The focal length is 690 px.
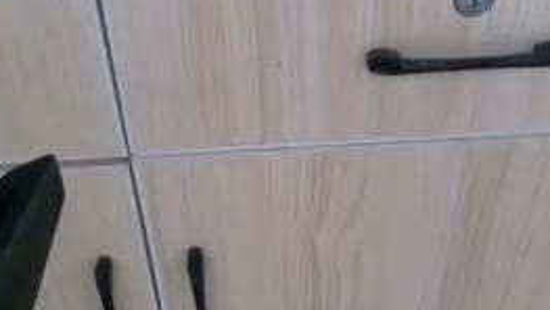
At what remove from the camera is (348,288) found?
50.9 cm

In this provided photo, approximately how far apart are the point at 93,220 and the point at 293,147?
5.86 inches

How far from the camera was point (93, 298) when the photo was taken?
1.685 ft

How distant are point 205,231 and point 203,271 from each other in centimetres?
3.7

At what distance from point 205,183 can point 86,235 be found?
3.93 inches

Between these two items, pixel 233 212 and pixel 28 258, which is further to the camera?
pixel 233 212

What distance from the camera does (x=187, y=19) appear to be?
375mm

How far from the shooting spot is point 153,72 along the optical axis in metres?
0.394

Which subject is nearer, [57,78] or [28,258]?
[28,258]

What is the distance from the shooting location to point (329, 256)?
488 mm

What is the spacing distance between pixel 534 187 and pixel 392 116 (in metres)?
0.122

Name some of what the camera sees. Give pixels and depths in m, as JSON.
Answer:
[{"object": "drawers", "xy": [302, 57], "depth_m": 0.387}]

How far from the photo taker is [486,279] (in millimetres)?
510

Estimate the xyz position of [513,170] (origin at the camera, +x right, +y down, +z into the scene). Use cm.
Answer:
(15.8, 1.1, 44.9)

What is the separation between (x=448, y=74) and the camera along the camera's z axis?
403 millimetres

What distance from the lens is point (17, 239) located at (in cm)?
10.2

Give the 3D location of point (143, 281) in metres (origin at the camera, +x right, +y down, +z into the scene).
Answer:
(-0.097, 0.094, 0.500)
